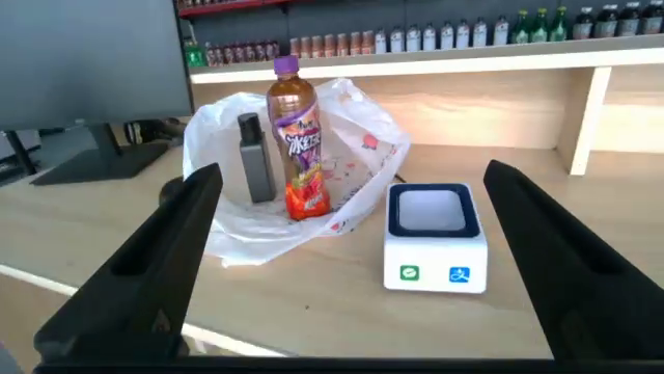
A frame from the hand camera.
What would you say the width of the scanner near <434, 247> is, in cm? 9.5 centimetres
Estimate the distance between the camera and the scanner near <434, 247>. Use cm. 32.9 centimetres
